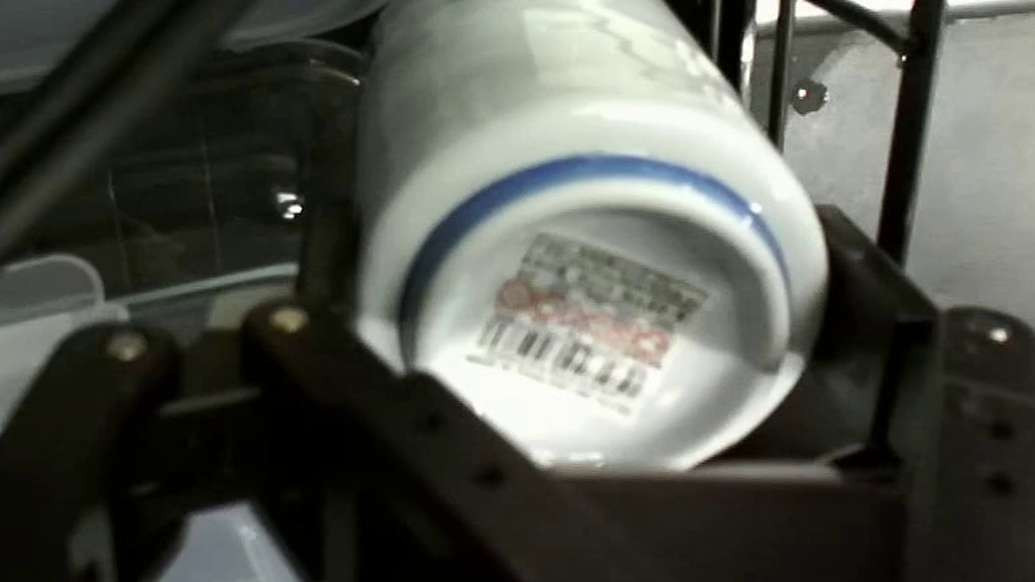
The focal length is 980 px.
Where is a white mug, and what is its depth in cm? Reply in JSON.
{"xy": [544, 56], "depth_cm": 14.8}
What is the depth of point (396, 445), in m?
0.090
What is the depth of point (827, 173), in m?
0.313
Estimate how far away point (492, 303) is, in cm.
14.2
